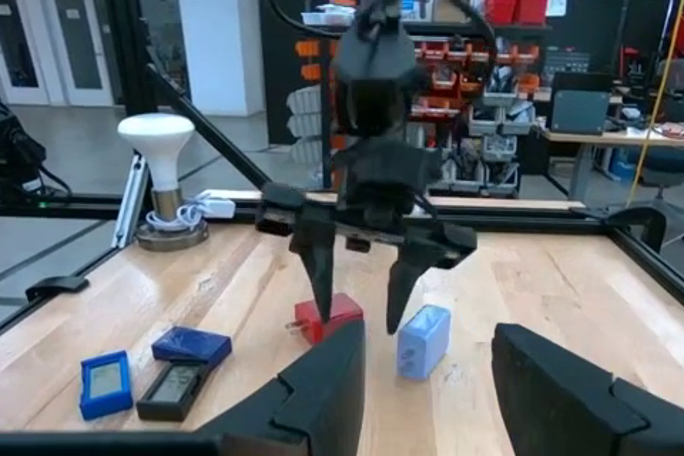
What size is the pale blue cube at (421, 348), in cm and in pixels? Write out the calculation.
True span ≈ 6.9 cm
Opposite edges: (420, 381), (424, 306)
Span in pixels = √((424 − 420)² + (381 − 306)²) = 75 px
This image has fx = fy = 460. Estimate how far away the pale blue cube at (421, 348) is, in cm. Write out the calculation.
Depth = focal length × true span / span in pixels = 460 × 6.9 / 75 = 42.3 cm
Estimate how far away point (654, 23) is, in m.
4.463
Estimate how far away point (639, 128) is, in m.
2.259
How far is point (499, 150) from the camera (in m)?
2.277
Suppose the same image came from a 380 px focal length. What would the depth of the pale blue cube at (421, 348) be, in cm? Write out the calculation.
Depth = focal length × true span / span in pixels = 380 × 6.9 / 75 = 35.0 cm
